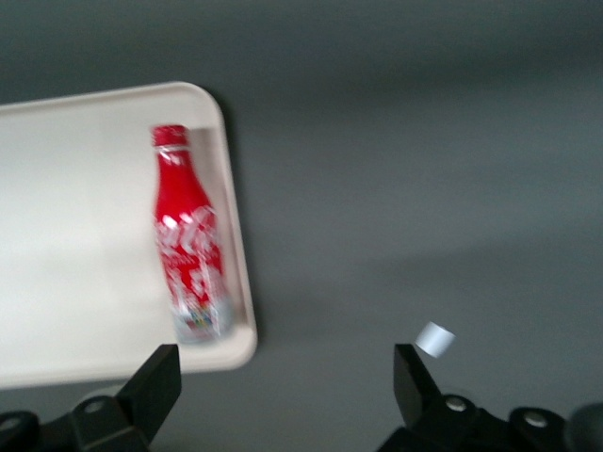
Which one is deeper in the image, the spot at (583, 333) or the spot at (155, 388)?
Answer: the spot at (583, 333)
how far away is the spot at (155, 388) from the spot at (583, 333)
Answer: 397 mm
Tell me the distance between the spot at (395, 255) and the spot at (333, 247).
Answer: 59 mm
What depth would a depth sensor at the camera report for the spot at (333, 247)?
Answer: 343 mm
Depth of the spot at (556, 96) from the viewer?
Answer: 314 mm
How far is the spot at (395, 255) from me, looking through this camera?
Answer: 342 mm
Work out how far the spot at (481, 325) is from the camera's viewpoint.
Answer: 350 mm
